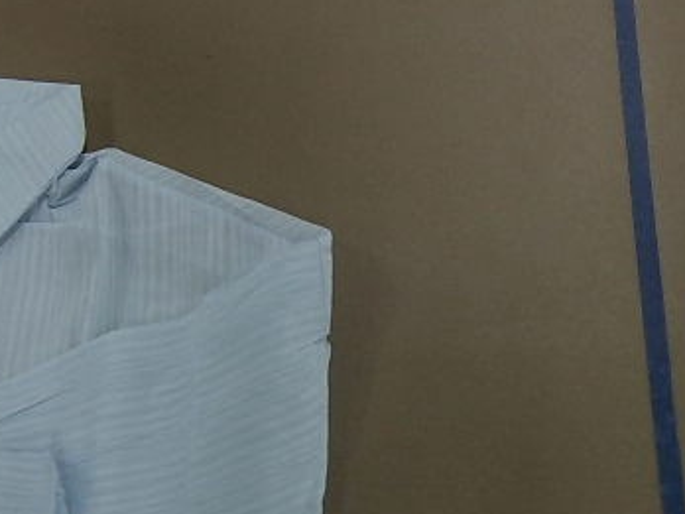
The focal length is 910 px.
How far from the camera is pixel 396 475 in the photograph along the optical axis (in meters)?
0.395

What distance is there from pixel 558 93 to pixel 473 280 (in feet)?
0.351

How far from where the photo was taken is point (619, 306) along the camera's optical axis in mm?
410

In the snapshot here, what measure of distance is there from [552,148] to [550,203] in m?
0.029

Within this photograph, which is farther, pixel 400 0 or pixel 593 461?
pixel 400 0

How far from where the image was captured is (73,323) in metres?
0.438

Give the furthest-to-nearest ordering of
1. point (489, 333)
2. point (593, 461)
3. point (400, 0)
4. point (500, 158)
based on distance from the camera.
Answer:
point (400, 0), point (500, 158), point (489, 333), point (593, 461)

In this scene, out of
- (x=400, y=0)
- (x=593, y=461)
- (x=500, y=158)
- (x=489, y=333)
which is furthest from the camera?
(x=400, y=0)

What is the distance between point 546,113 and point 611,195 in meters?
0.053

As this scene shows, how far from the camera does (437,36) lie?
473 mm

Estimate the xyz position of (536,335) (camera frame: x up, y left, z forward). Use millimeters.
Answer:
(-36, -88, 410)

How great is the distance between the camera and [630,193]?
16.89 inches

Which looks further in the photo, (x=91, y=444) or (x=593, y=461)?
(x=91, y=444)

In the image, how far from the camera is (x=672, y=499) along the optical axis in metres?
0.377

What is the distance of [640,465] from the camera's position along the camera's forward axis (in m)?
0.383

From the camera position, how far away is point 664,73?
0.450m

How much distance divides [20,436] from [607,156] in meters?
0.306

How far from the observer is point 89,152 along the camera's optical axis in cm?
47.4

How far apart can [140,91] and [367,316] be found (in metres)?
0.174

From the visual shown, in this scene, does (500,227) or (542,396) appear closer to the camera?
(542,396)

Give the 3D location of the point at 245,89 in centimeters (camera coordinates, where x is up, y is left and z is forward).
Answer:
(8.6, 5.0, 47.5)

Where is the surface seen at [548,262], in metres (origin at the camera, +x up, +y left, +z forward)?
(-0.003, -0.095, 0.422)
